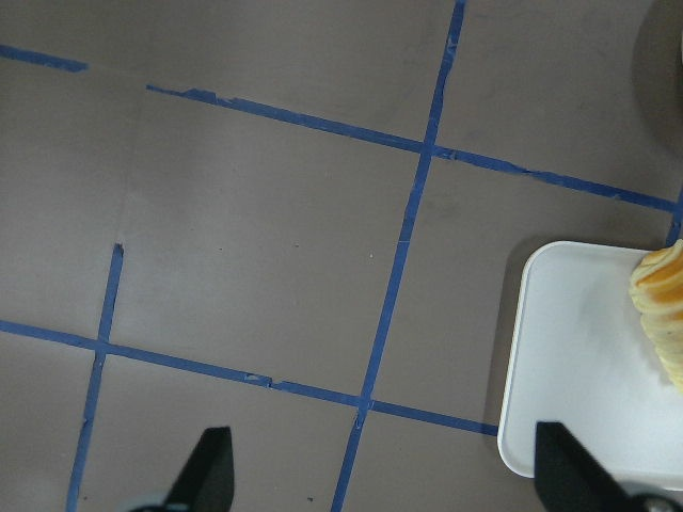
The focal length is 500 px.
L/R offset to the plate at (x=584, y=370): 210 mm right
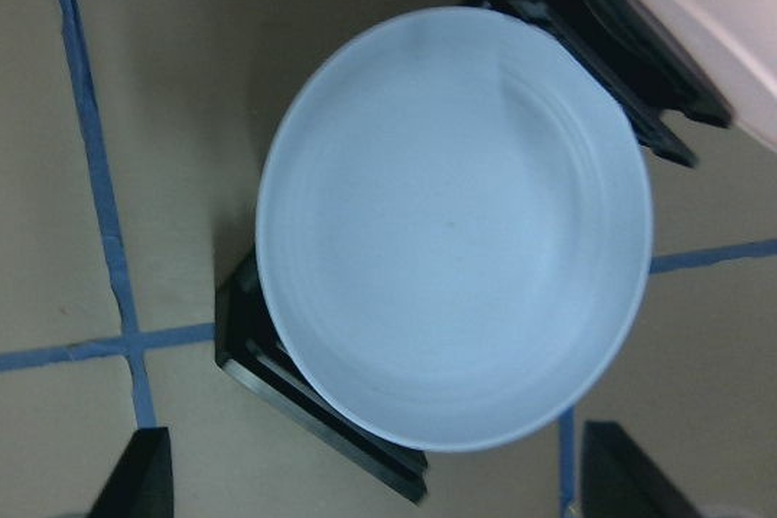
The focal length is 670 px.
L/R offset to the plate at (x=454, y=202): 54 mm right
